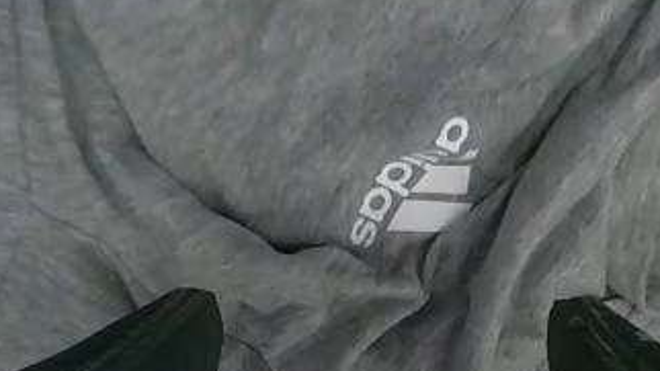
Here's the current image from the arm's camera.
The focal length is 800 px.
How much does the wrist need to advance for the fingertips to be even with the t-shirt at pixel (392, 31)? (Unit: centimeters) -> 9.6cm
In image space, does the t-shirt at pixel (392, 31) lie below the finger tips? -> no
